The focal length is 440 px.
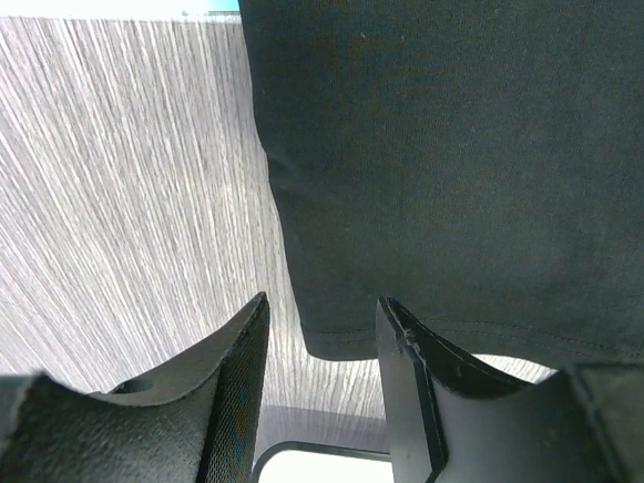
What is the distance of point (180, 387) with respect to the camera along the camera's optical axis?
0.073 meters

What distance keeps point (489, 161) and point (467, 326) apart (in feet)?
0.297

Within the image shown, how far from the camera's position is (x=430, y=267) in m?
0.189

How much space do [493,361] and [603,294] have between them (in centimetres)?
8.2

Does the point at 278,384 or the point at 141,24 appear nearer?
the point at 141,24

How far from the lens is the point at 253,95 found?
0.474 ft

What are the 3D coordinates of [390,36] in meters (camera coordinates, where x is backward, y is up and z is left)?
(-0.129, 0.061, -0.020)

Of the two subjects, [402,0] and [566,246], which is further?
[566,246]

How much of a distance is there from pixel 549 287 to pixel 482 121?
0.084 metres

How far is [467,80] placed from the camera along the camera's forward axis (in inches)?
5.27

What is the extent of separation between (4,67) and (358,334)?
0.180 metres

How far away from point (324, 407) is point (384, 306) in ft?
0.643

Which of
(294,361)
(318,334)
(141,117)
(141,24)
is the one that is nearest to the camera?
(141,24)

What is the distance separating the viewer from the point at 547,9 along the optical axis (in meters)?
0.118

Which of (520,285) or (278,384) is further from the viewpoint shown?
(278,384)

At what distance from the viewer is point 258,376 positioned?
0.118 meters

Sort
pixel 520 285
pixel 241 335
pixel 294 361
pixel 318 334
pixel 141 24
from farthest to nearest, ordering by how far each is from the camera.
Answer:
pixel 294 361 → pixel 318 334 → pixel 520 285 → pixel 141 24 → pixel 241 335

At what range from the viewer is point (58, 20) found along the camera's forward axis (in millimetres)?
145

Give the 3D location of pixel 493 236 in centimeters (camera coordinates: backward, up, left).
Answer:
(-17.2, 0.2, -6.9)

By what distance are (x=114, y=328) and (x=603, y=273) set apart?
0.861 ft

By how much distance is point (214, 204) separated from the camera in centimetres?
18.9

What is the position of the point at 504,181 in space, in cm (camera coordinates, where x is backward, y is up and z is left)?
(-15.5, 2.2, -6.6)

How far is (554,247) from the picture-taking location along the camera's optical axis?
0.555 feet
